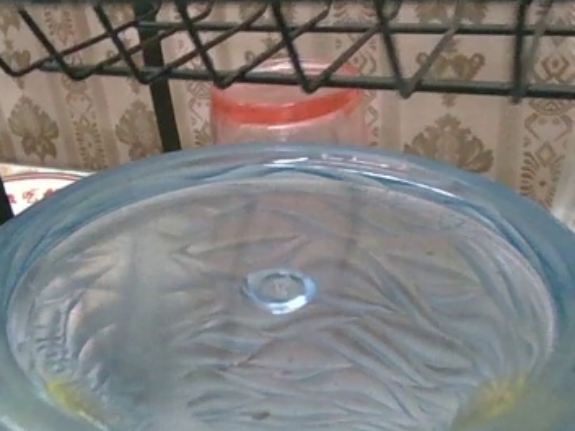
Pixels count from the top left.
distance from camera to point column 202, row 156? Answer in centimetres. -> 12.8 cm
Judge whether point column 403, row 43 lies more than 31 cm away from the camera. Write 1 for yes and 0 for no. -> 1
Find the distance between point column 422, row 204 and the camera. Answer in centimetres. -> 11.4 cm
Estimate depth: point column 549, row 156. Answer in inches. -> 18.5 in
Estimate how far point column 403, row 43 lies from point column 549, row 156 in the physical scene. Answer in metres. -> 0.136 m
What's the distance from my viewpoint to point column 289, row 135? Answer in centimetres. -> 23.8 cm
